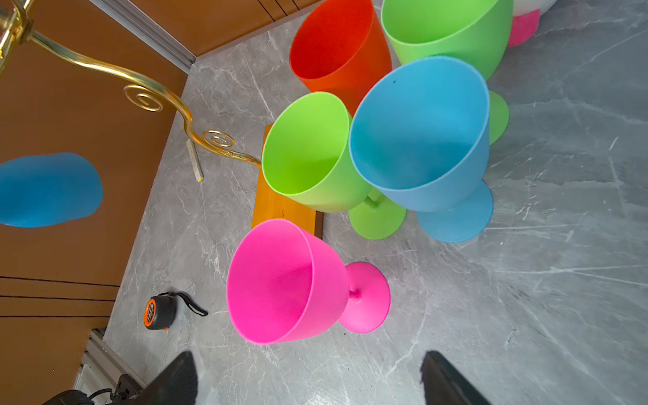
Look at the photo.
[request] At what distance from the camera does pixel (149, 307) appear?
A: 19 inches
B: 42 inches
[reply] A
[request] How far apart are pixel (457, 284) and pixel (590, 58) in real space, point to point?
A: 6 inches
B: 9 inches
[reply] B
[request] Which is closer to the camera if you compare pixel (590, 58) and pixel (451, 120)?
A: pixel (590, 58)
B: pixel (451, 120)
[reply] B
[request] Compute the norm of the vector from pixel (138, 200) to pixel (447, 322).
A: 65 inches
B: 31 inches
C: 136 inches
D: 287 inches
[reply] B
